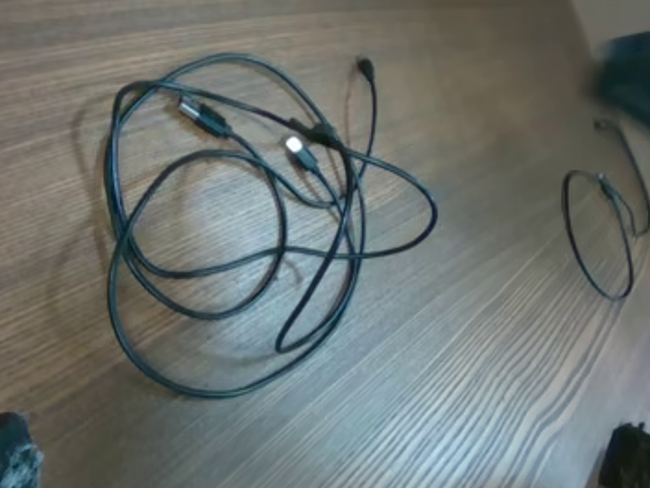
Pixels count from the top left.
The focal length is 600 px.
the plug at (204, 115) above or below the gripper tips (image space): Above.
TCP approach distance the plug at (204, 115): 10.7 in.
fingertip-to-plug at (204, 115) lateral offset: 2.8 in to the left.
